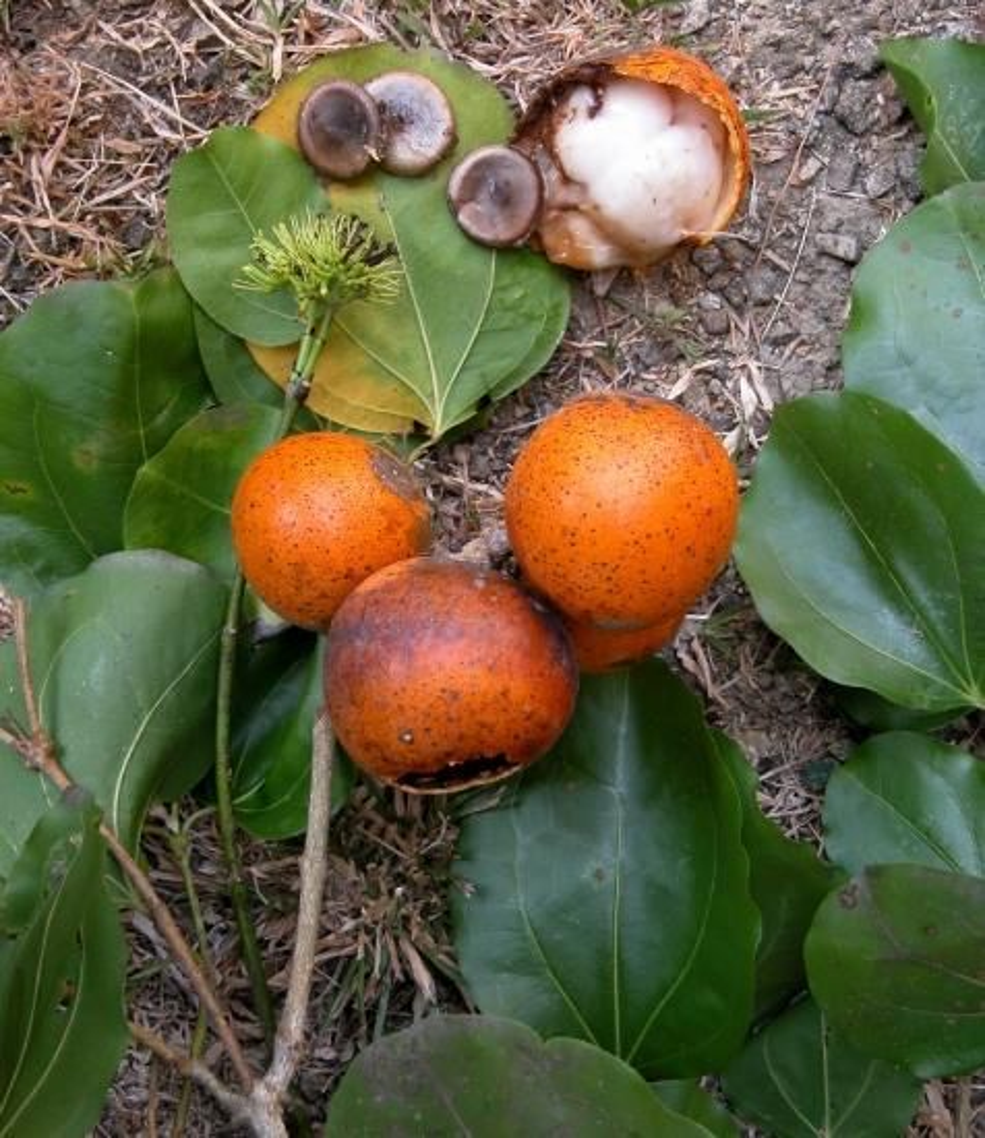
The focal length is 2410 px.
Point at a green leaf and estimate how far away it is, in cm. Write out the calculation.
Position in the image: (615, 886)
Opposite edges: (615, 675), (628, 1060)
Apparent size = √((628 − 615)² + (1060 − 675)²) = 385 px
Actual size ≈ 9.3 cm
Depth = focal length × actual size / apparent size = 2410 × 9.3 / 385 = 58.2 cm
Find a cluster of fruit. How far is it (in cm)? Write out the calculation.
Position in the image: (476, 623)
Opposite edges: (282, 615), (737, 507)
Apparent size = √((737 − 282)² + (615 − 507)²) = 468 px
Actual size ≈ 10.0 cm
Depth = focal length × actual size / apparent size = 2410 × 10.0 / 468 = 51.5 cm
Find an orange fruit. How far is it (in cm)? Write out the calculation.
Position in the image: (445, 675)
Opposite edges: (325, 663), (576, 690)
Apparent size = √((576 − 325)² + (690 − 663)²) = 252 px
Actual size ≈ 5.4 cm
Depth = focal length × actual size / apparent size = 2410 × 5.4 / 252 = 51.6 cm
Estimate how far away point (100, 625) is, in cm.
57.8
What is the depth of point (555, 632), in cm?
52.4
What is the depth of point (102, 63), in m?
0.636
